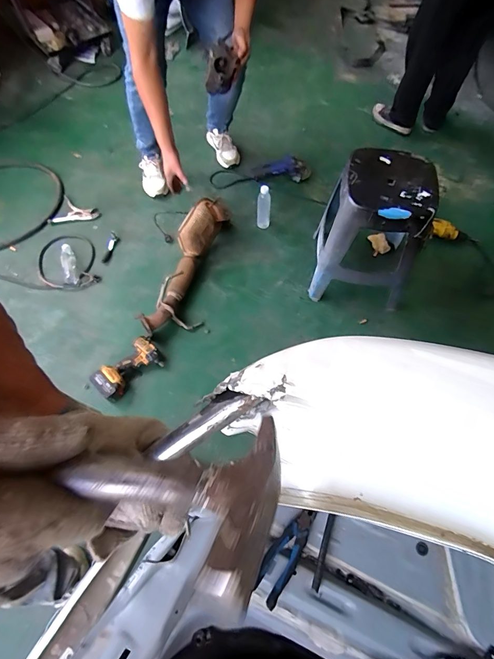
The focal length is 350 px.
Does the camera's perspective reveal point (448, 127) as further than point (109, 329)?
Yes

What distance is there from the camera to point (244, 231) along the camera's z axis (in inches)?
67.35

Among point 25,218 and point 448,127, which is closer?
point 25,218

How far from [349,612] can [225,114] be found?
1967mm

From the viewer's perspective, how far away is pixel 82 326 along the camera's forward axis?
1.519m

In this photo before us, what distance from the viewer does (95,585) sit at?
63.1cm

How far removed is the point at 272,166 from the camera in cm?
182.1

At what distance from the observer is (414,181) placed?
115.5 centimetres

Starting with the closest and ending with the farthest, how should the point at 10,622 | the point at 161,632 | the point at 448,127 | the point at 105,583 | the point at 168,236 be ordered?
the point at 161,632, the point at 105,583, the point at 10,622, the point at 168,236, the point at 448,127

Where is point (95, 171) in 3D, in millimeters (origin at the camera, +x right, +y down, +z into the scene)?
(-804, -839, 1944)

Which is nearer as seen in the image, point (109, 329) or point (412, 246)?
point (412, 246)

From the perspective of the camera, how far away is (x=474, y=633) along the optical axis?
55.5 centimetres

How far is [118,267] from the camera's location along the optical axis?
1597mm

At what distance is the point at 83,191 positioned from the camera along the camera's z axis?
6.218 ft

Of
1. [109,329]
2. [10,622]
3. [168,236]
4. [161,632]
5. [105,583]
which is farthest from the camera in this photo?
[168,236]

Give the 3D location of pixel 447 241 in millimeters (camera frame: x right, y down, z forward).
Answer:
(916, -399, 1606)

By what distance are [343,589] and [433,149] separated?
217.1 centimetres

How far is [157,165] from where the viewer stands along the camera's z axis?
1781mm

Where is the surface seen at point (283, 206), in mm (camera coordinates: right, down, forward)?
(186, -621, 1817)

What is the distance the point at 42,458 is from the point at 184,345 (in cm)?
126.4

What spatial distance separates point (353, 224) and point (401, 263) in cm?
24.8

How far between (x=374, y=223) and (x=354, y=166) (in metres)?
0.217

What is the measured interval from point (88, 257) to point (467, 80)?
7.856 ft
